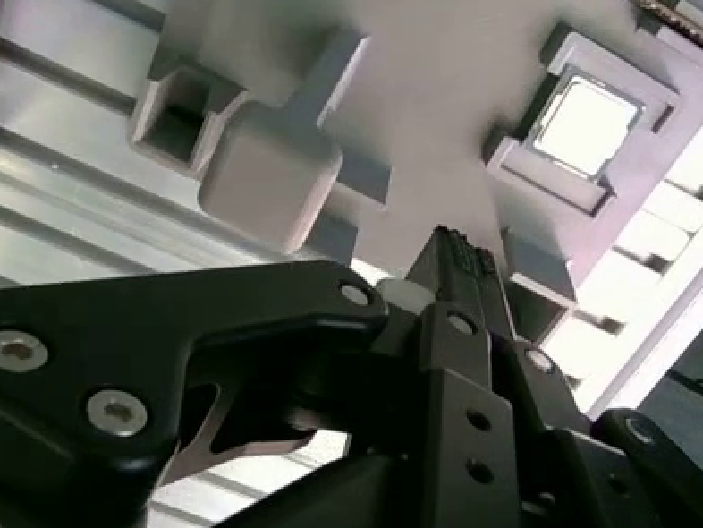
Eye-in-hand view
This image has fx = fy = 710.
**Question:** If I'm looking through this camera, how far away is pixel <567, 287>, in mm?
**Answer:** Maybe 307 mm.

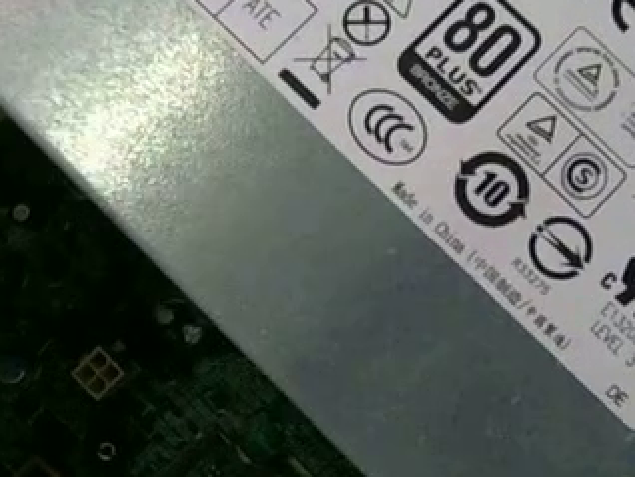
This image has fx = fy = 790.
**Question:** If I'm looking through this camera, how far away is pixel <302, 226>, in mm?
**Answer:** Maybe 72 mm.

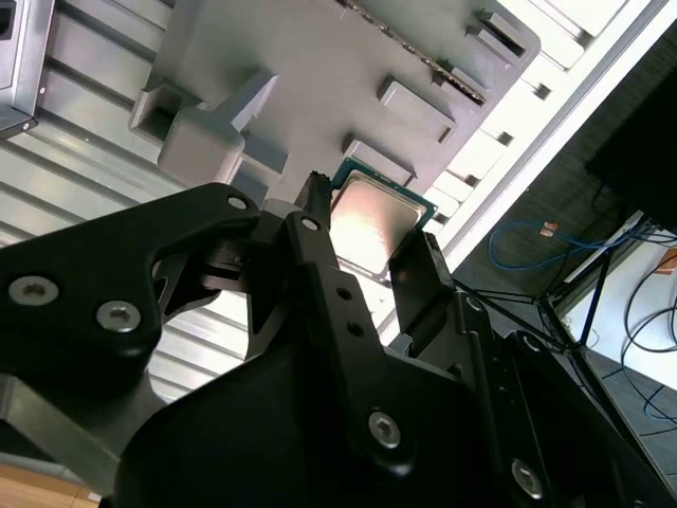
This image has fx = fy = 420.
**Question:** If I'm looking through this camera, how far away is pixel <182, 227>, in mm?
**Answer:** Maybe 91 mm.

